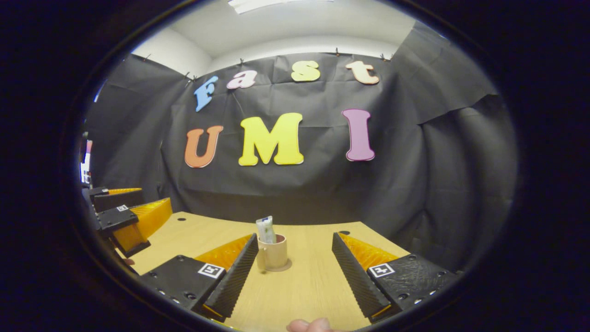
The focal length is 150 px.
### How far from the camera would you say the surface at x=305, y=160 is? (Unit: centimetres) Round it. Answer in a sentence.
That's 70 cm.

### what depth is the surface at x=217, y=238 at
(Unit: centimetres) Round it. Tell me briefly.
46 cm from the camera.

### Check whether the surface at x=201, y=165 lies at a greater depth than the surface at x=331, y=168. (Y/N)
Y.

